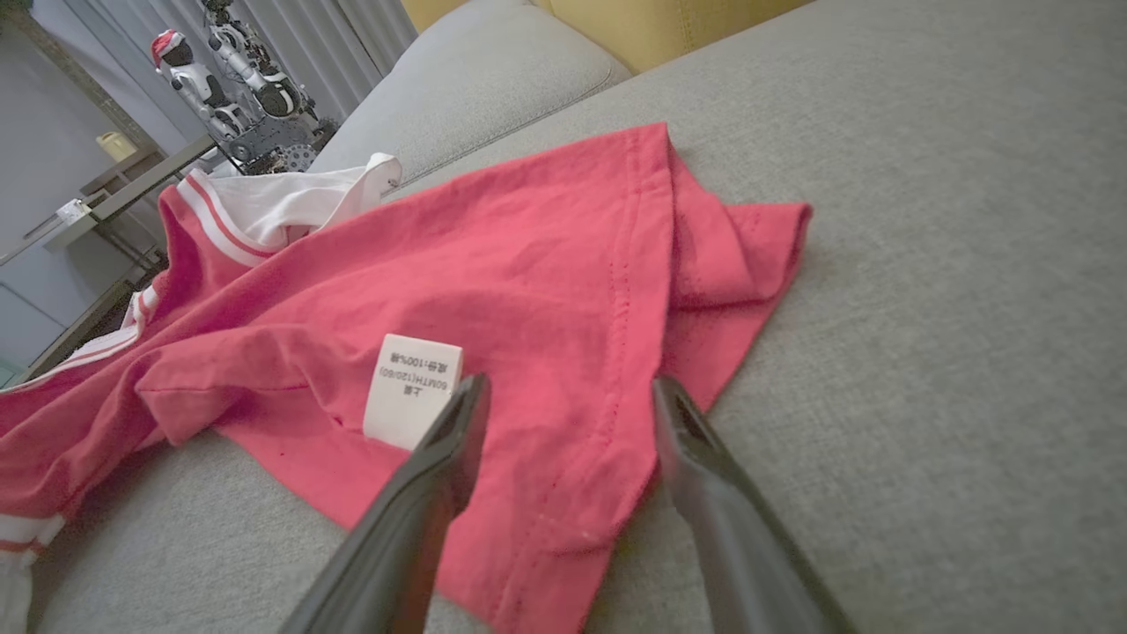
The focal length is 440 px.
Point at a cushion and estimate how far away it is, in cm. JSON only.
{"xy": [925, 263], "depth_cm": 10.9}
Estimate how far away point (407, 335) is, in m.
0.133
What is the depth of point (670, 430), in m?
0.089
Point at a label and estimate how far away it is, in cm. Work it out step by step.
Position in the image: (412, 387)
Edges: (398, 447), (426, 340)
Size in the image = √((426 − 398)² + (447 − 340)²) = 111 px
True size ≈ 3.1 cm
Depth = focal length × true size ÷ size in the image = 440 × 3.1 ÷ 111 = 12.3 cm
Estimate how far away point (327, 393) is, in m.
0.139
